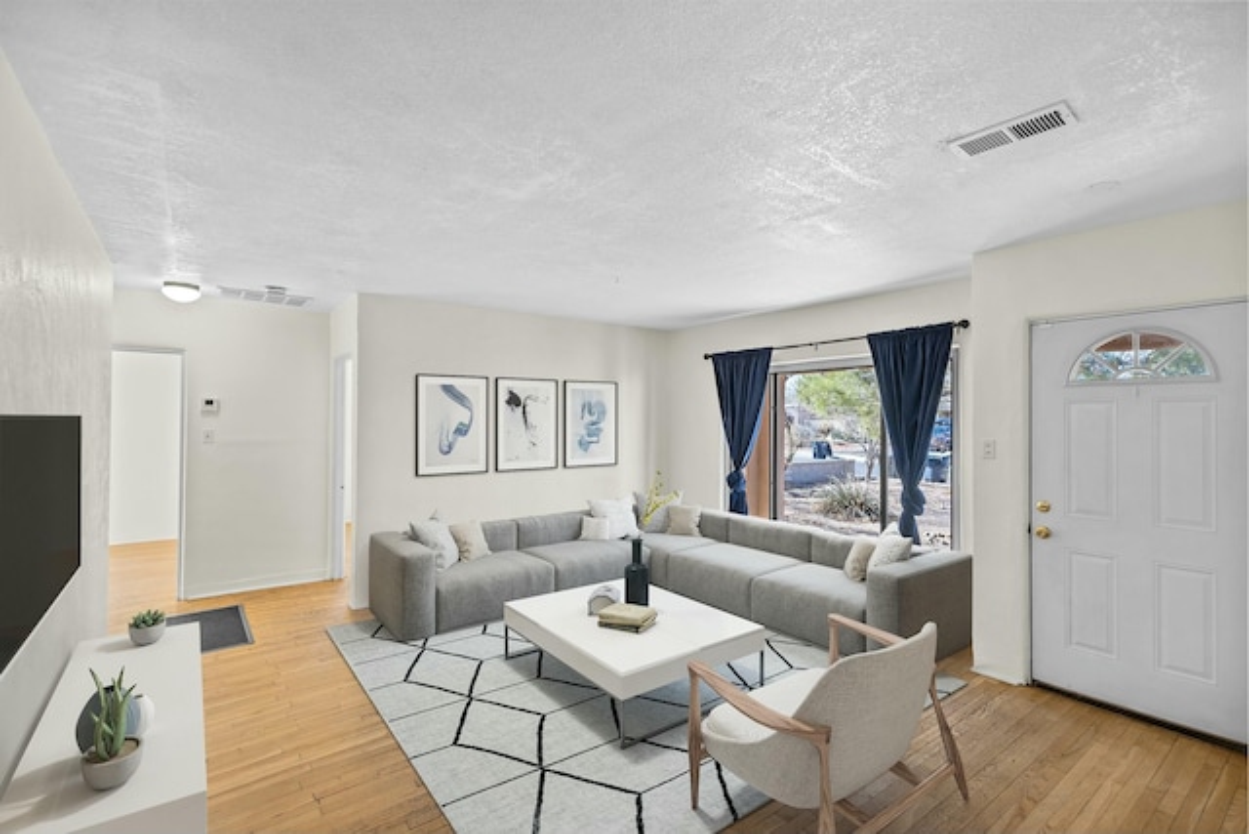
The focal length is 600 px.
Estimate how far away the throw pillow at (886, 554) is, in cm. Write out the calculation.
Opposite edges: (869, 559), (913, 545)
Physical span: about 30.4 cm
Span in pixels = sqrt((913 - 869)^2 + (559 - 545)^2) = 46 px
Depth = focal length * physical span / span in pixels = 600 * 30.4 / 46 = 396.5 cm
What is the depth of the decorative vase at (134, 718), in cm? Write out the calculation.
Opposite edges: (76, 722), (151, 722)
Physical span: about 22.0 cm
Span in pixels = 151 - 76 = 75 px
Depth = focal length * physical span / span in pixels = 600 * 22.0 / 75 = 176.0 cm
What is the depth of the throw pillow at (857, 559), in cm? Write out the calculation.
Opposite edges: (866, 536), (851, 580)
Physical span: about 31.8 cm
Span in pixels = sqrt((866 - 851)^2 + (580 - 536)^2) = 46 px
Depth = focal length * physical span / span in pixels = 600 * 31.8 / 46 = 414.8 cm
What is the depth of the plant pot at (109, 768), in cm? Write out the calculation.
Opposite edges: (82, 776), (142, 753)
Physical span: about 16.8 cm
Span in pixels = sqrt((142 - 82)^2 + (776 - 753)^2) = 64 px
Depth = focal length * physical span / span in pixels = 600 * 16.8 / 64 = 157.5 cm
